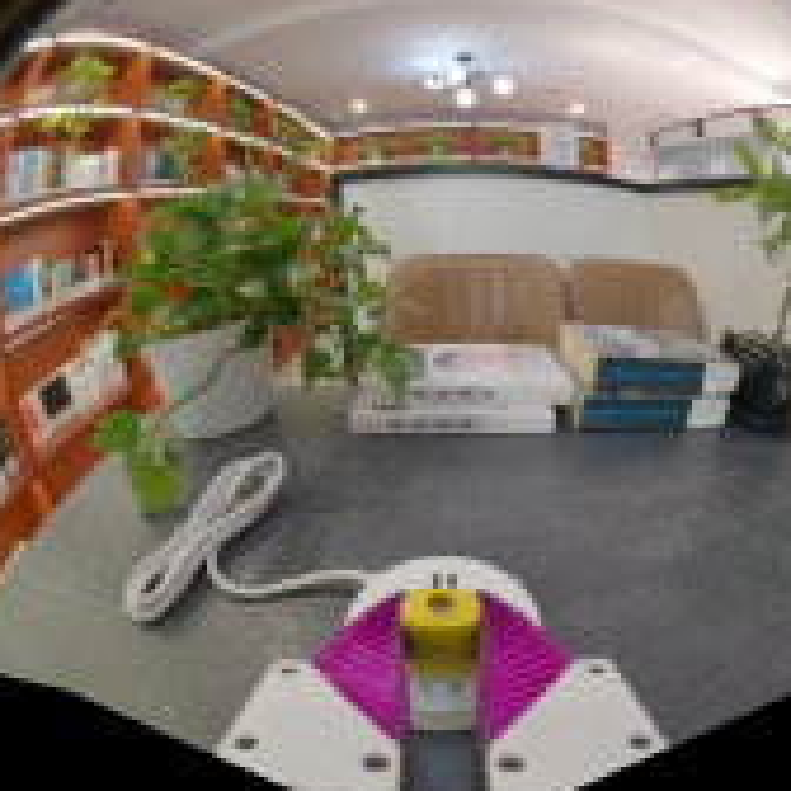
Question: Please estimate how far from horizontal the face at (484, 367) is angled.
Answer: ~1 degree.

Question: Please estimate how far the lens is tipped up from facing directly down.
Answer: ~67 degrees.

